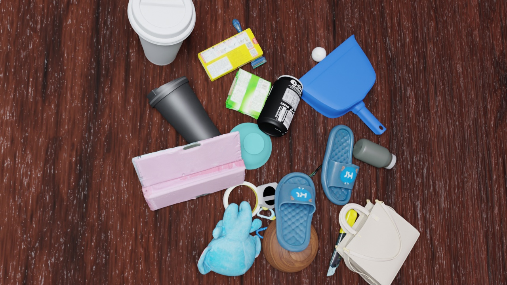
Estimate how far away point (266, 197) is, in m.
0.904
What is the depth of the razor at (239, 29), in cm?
96.2
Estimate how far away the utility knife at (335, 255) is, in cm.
95.8
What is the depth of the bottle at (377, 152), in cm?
99.4
